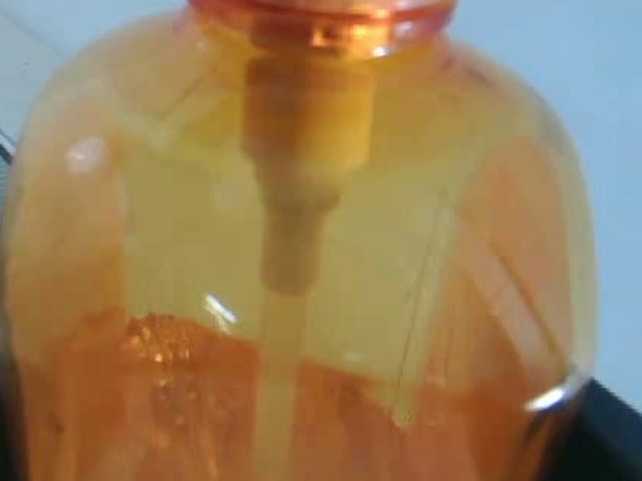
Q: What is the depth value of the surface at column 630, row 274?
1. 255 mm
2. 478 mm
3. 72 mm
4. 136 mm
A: 2.
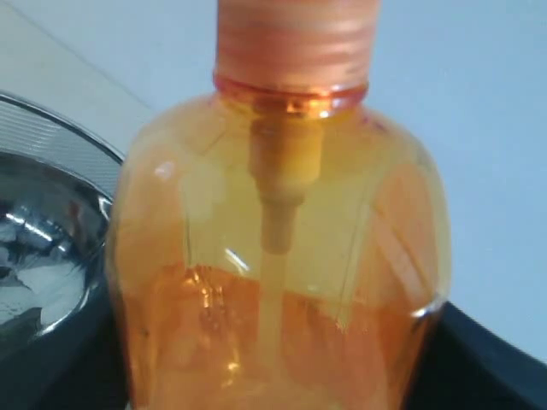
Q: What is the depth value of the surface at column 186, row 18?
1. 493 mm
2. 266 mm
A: 1.
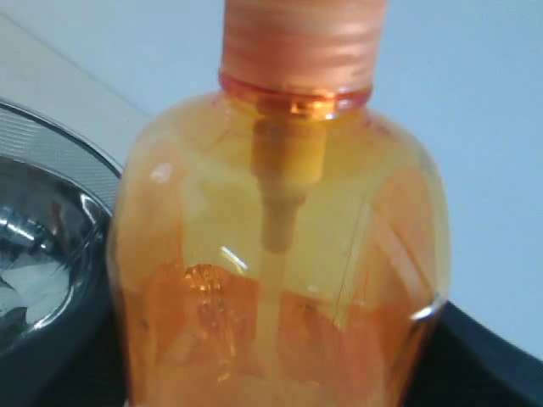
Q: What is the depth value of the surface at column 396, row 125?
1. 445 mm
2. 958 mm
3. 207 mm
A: 1.
